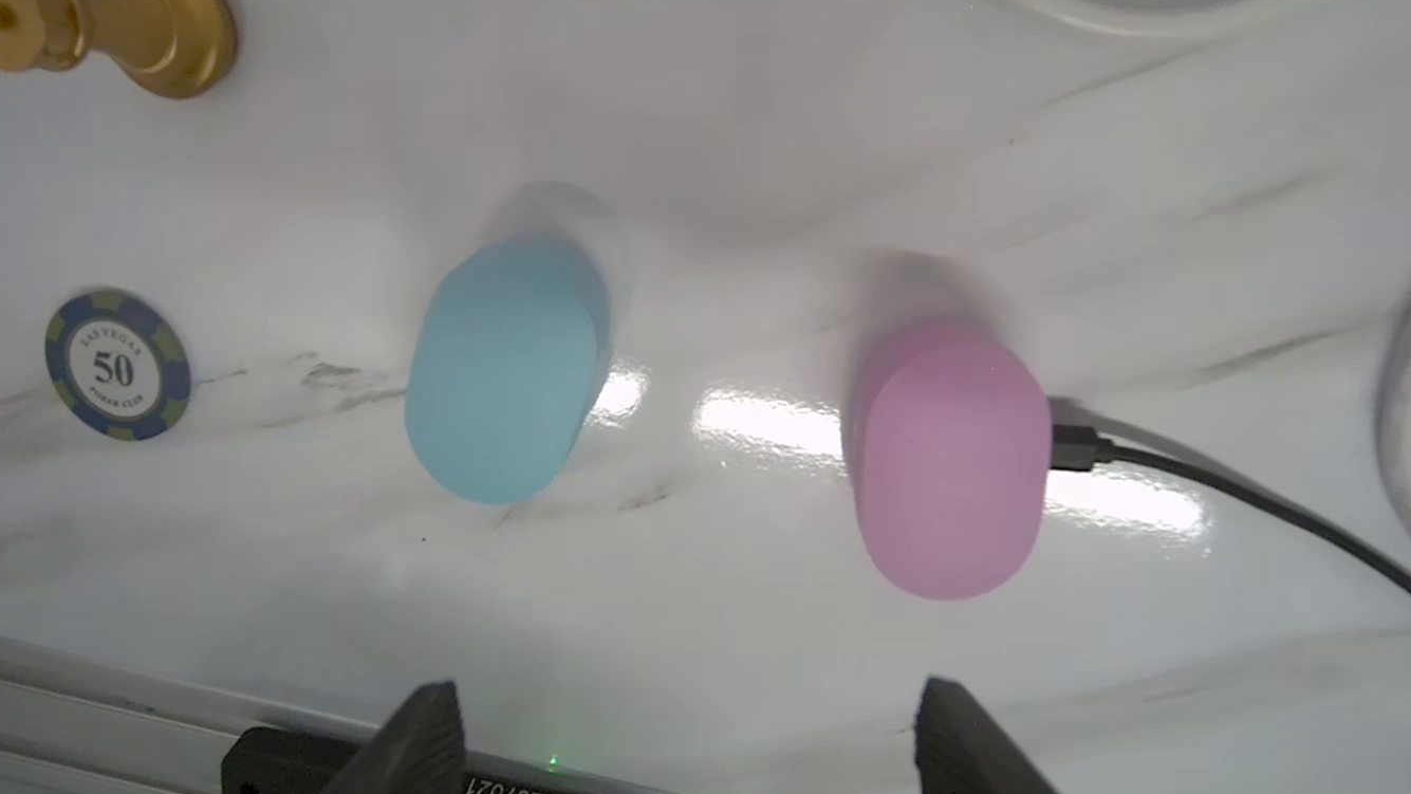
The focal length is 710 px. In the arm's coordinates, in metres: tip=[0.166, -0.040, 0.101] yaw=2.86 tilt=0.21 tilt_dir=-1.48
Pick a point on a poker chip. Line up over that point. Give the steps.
Poker chip: at (121, 374)
Going straight down, the gripper lands at: (720, 432)
Error right in the picture ≈ -0.164 m
Error up in the picture ≈ 0.010 m
Picture right, in the arm's axes = (cos(yaw), sin(yaw)) = (cos(2.86), sin(2.86)) = (-0.961, 0.278)
Picture up, in the arm's axes = (-sin(yaw), cos(yaw)) = (-0.278, -0.961)
Move = error right * picture right + error up * picture up = -0.164 * (-0.961, 0.278) + 0.010 * (-0.278, -0.961) = (0.155, -0.055) m
Target = tip + move = (0.166, -0.040) + (0.155, -0.055) = (0.321, -0.095) m
Length of the move = sqrt(0.155^2 + (-0.055)^2) = 0.164 m
Lined up before the move (within 0.02 m)? 0.164 >= 0.02, so no
